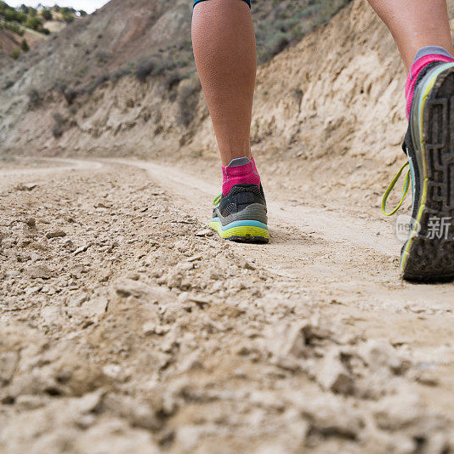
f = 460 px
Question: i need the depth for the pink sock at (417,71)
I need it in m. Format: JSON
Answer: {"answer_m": 0.516}

